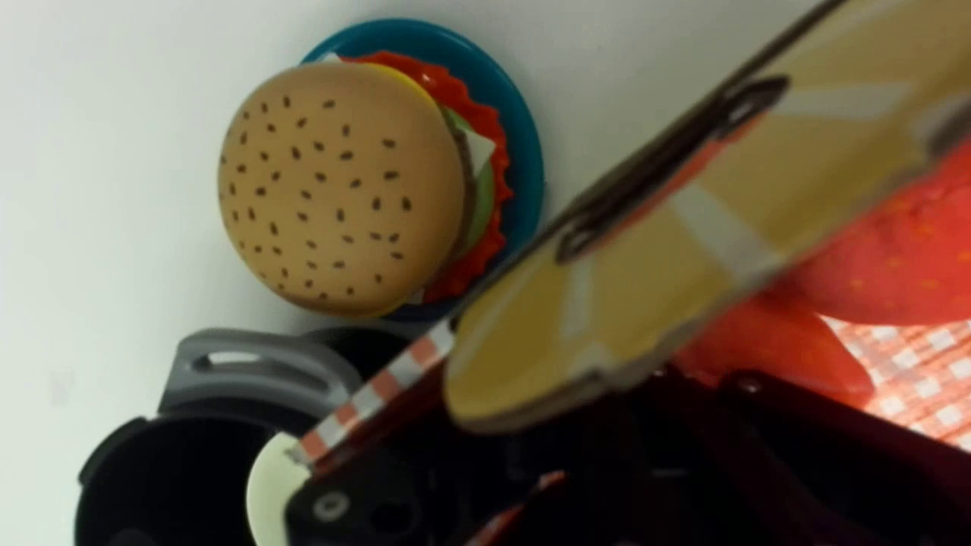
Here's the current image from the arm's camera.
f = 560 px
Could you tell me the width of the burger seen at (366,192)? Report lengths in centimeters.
7.7 centimeters

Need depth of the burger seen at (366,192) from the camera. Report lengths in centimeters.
12.7 centimeters

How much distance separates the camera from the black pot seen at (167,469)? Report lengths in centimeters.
15.9 centimeters

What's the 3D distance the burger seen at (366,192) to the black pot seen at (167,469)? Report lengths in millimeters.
103 millimeters

